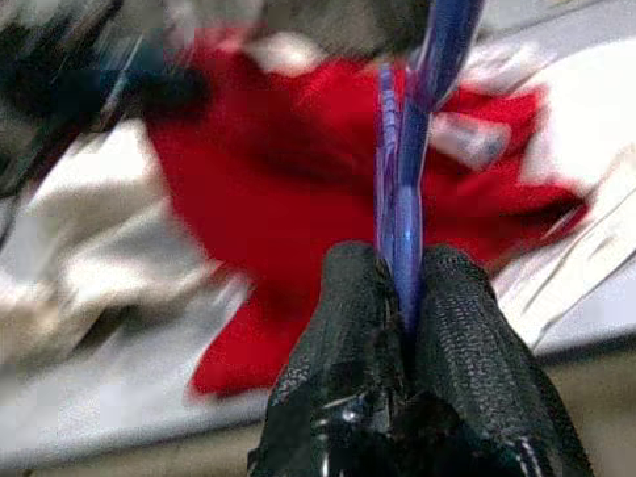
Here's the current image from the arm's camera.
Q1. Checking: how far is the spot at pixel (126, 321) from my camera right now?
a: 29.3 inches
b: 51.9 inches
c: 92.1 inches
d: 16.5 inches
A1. d

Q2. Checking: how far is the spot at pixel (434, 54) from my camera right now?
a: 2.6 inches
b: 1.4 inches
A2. a

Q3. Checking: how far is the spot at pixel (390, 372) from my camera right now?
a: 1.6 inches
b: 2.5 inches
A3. b

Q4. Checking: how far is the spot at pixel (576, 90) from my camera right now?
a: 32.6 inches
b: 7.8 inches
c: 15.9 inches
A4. c

